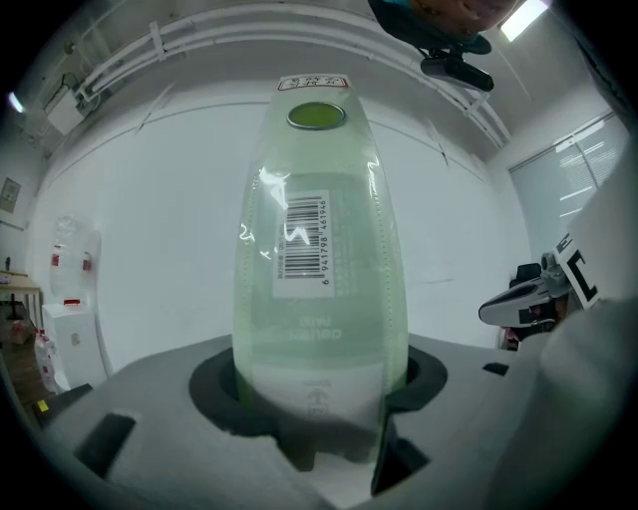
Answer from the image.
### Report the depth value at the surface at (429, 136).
roughly 96.7 cm

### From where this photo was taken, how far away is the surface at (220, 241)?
roughly 52.1 cm

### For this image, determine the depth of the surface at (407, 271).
roughly 67.1 cm

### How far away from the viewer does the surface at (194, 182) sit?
roughly 52.5 cm

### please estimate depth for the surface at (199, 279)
roughly 48.2 cm

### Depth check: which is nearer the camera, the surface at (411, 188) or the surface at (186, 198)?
the surface at (186, 198)

